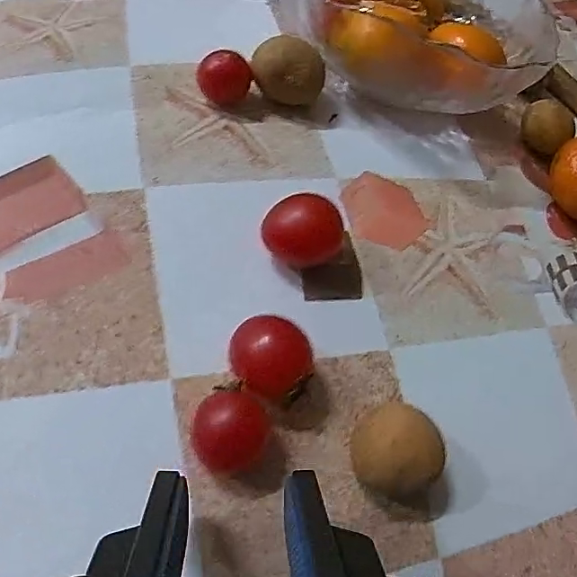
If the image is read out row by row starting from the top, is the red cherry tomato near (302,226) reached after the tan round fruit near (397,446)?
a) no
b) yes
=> a) no
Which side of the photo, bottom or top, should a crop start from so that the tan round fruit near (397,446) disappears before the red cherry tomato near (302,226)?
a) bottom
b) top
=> a) bottom
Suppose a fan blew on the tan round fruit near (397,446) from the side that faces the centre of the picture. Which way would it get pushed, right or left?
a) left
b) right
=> b) right
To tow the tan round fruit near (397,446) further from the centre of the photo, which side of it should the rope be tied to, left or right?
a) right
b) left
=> a) right
